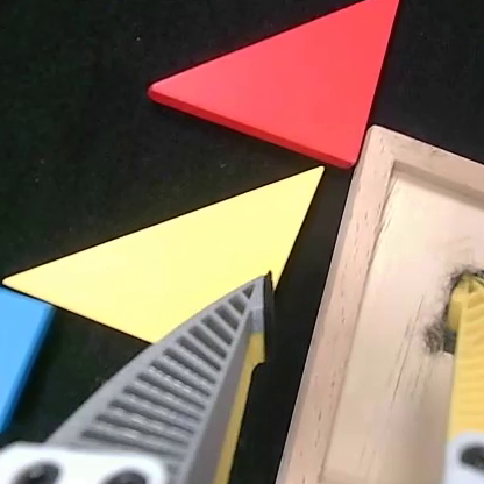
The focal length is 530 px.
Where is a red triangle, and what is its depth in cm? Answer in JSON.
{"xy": [294, 90], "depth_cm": 16.5}
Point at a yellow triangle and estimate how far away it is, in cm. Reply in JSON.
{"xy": [142, 282], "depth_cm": 14.6}
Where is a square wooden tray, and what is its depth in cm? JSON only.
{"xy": [429, 212], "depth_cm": 17.4}
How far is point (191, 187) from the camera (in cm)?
16.1
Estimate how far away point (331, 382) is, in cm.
15.4
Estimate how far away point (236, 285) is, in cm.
15.2
